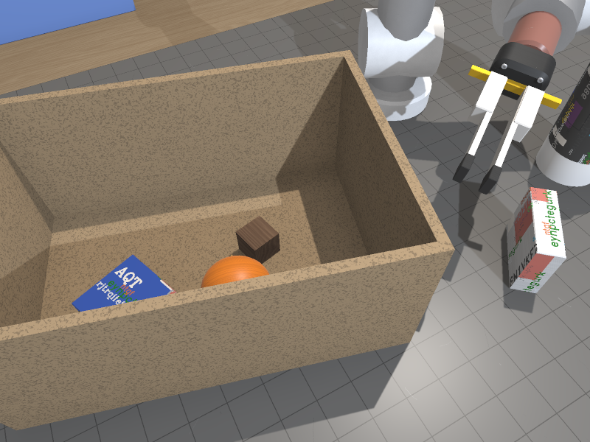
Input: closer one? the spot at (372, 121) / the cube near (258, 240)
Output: the spot at (372, 121)
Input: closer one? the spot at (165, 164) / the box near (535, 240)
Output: the box near (535, 240)
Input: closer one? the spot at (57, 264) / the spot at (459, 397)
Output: the spot at (459, 397)
